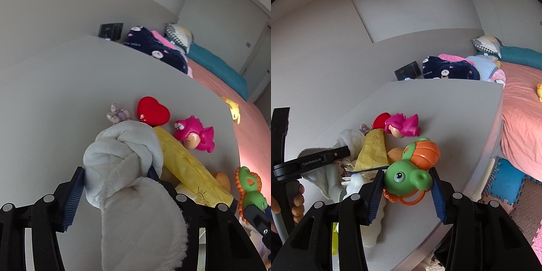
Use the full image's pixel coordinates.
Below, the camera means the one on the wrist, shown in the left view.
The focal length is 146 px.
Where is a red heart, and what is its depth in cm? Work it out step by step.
Position in the image: (153, 111)
Opposite edges: (137, 104), (169, 120)
Apparent size = sqrt((169 - 137)^2 + (120 - 104)^2) = 36 px
Actual size: about 4.8 cm
Distance from the camera = focal length * actual size / apparent size = 146 * 4.8 / 36 = 19.5 cm
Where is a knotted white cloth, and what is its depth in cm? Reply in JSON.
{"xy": [122, 157], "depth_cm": 10.5}
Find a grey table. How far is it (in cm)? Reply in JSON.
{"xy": [21, 105], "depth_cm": 16.8}
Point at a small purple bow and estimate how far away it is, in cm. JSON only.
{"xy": [119, 114], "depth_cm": 17.3}
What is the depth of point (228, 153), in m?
0.208
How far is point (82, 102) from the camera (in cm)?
19.5
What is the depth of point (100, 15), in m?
0.352
